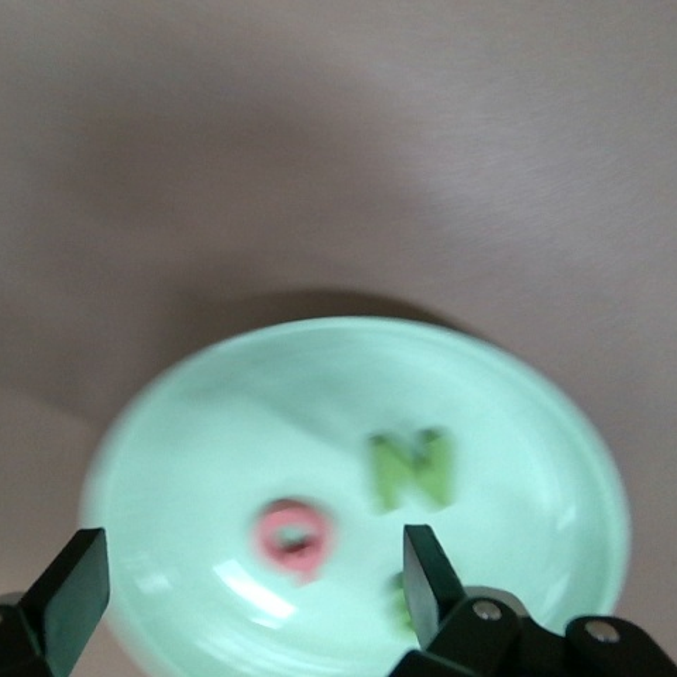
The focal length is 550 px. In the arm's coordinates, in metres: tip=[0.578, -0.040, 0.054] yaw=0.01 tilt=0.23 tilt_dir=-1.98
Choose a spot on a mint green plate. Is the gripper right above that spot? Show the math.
Mint green plate: pixel (267, 419)
Spot straight below the gripper: (276, 443)
Error right in the image ≈ -0.004 m
Error up in the image ≈ 0.011 m
Image right, in the arm's axes = (cos(yaw), sin(yaw)) = (cos(0.01), sin(0.01)) = (1.000, 0.010)
Image up, in the arm's axes = (-sin(yaw), cos(yaw)) = (-0.010, 1.000)
Move = error right · image right + error up · image up = -0.004 · (1.000, 0.010) + 0.011 · (-0.010, 1.000) = (-0.004, 0.011) m
Goal = tip + move = (0.578, -0.040) + (-0.004, 0.011) = (0.574, -0.029) m
Length of the move = √((-0.004)² + 0.011²) = 0.012 m
Lined up (within 0.02 m)? 0.012 < 0.02, so yes
